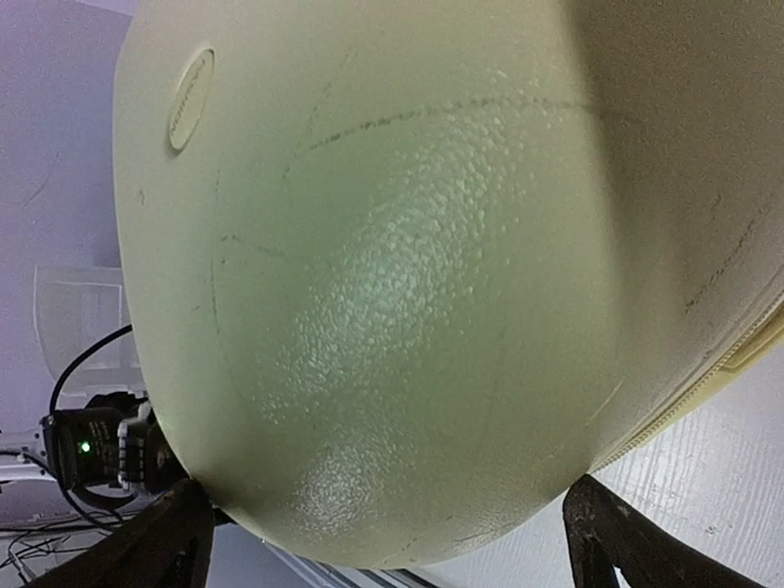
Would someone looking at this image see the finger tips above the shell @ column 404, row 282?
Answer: no
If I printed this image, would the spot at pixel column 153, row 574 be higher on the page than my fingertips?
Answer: no
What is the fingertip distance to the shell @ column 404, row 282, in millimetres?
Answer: 62 mm
